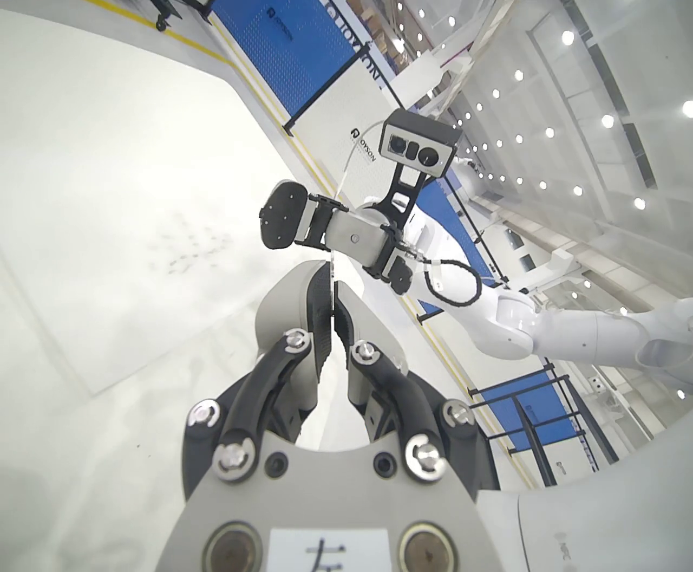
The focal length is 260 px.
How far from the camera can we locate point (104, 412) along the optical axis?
0.170 meters

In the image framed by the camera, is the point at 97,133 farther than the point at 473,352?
No

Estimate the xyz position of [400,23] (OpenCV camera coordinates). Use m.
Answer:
(1.587, -6.581, 6.024)

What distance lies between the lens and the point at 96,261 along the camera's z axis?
0.203 meters

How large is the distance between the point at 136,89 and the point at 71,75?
8.3 centimetres

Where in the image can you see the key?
(331, 273)

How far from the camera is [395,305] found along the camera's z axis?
333.8 centimetres

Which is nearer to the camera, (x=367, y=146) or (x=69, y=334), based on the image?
(x=69, y=334)

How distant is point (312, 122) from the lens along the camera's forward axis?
9.198ft

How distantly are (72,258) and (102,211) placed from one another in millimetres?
57

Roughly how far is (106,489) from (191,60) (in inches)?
113.32

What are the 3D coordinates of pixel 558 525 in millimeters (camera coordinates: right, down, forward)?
(255, 274, 262)

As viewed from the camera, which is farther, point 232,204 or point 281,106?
point 281,106

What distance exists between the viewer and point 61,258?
18.3 cm

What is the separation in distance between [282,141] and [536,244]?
6.141m

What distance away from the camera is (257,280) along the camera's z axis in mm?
357

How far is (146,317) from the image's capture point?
21.8 centimetres

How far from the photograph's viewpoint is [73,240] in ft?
0.641
